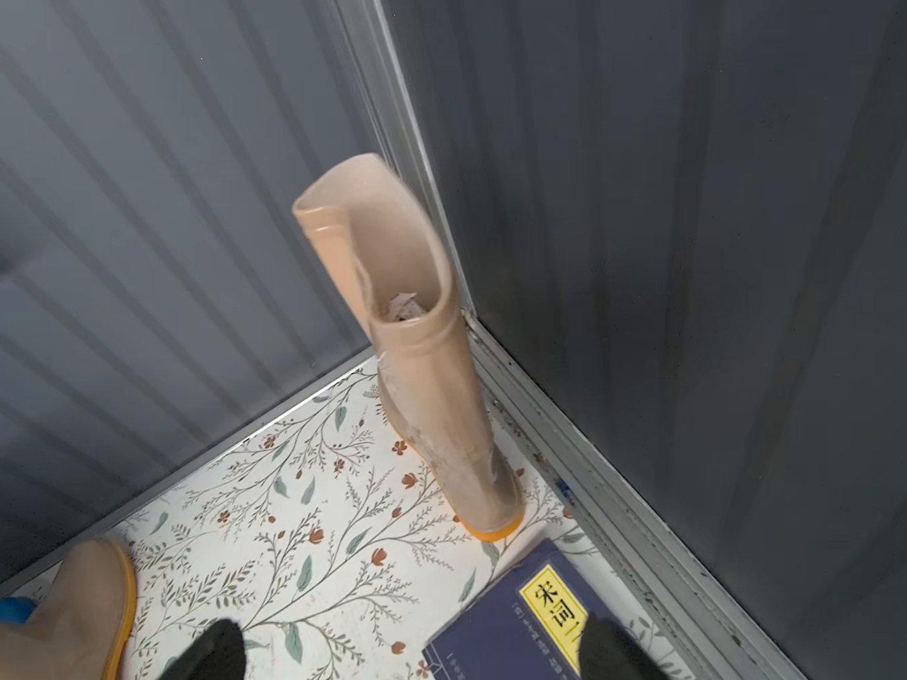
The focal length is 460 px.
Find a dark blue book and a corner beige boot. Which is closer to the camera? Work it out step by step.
Dark blue book: at (503, 657), depth ≈ 32.9 cm
Corner beige boot: at (367, 228), depth ≈ 24.1 cm
Comparison: 24.1 < 32.9
Closer to the camera: corner beige boot
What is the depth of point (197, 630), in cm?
43.8
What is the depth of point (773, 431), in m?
0.212
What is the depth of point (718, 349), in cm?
21.7
